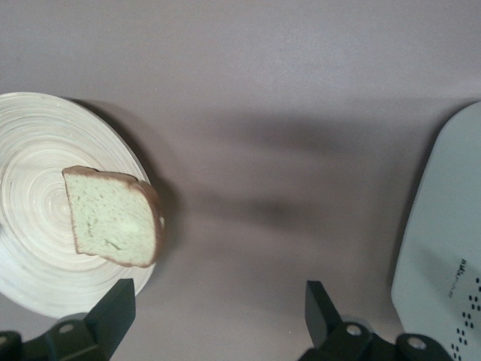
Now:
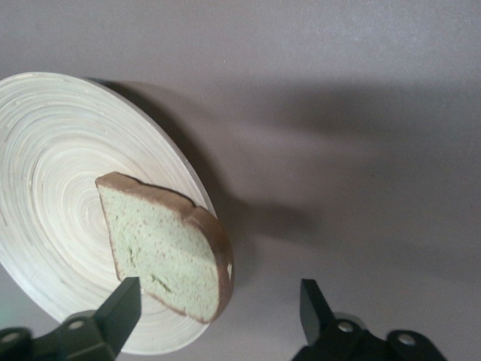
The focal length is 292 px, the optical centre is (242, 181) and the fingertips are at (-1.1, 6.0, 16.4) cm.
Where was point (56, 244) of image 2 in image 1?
[19, 235]
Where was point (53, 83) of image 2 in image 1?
[32, 99]
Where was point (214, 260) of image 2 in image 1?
[151, 212]
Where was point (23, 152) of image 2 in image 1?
out of view
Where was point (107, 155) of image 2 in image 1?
[69, 153]
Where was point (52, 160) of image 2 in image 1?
[22, 161]
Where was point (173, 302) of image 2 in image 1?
[122, 258]
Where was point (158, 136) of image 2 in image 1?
[110, 133]
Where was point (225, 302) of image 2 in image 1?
[160, 246]
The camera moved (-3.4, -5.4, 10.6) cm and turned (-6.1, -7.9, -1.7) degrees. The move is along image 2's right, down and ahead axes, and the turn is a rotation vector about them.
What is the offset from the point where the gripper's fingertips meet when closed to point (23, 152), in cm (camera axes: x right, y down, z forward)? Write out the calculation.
Same point in image 1: out of view, so can't triangulate
Depth ≈ 28.6 cm
Right of the camera ≈ -21.7 cm
Down from the camera ≈ -2.9 cm
From the fingertips = (right, down, depth) - fingertips = (-21.7, -2.9, 28.6) - (-1.1, 6.0, 16.4) = (-20.6, -8.9, 12.2) cm
Would closing now pinch that exact spot? no
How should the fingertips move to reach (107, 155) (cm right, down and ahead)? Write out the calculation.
Same point in image 1: (69, 153)
Lens distortion: small
Corrected for the turn = (69, 153) rotated by (6.1, 7.9, 1.7) degrees = (119, 120)
Shift in y = 120 - 155 = -35 px
Pixels from centre = 120 - 181 = -61 px
Depth = (focal length · move down - pixels from centre · move ahead) / shift = (292 · (-5.4) - (-61) · 10.6) / (-35) = (-1576.8 - (-646.6)) / (-35) = -930.2 / (-35) = 26.6 cm
Right of the camera ≈ -12.5 cm
Down from the camera ≈ -2.4 cm
From the fingertips = (right, down, depth) - fingertips = (-12.5, -2.4, 26.6) - (-1.1, 6.0, 16.4) = (-11.4, -8.4, 10.2) cm
Would closing now pinch that exact spot? no
